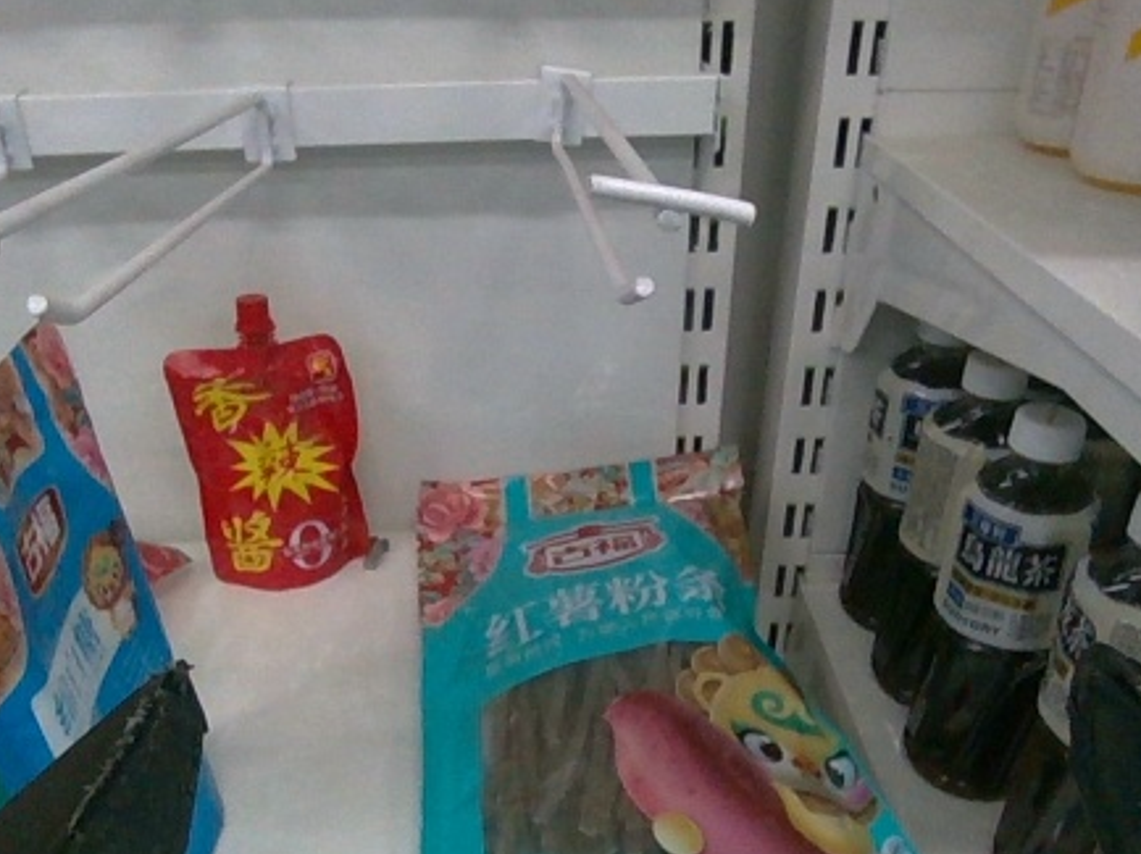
Looking at the gripper camera image, is the red pouch narrower than 0.041 m? Write 1 for yes and 0 for no.
0

Would moving the red pouch left or right bring it to the horizontal centre of the image?
right

